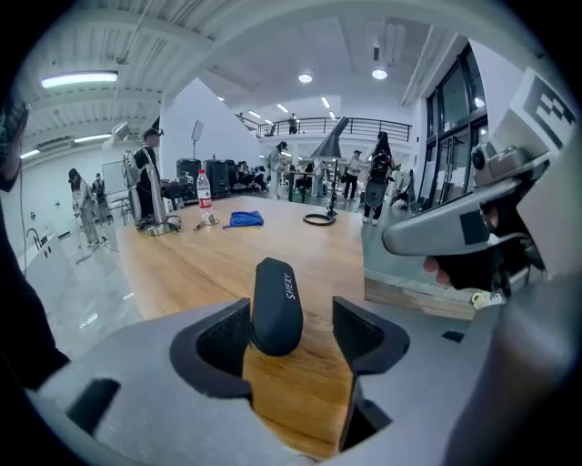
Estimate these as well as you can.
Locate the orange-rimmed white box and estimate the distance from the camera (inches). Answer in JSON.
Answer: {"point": null, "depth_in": null}
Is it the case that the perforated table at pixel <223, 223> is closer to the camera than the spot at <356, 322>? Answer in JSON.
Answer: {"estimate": null}
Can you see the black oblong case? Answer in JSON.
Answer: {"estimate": true}
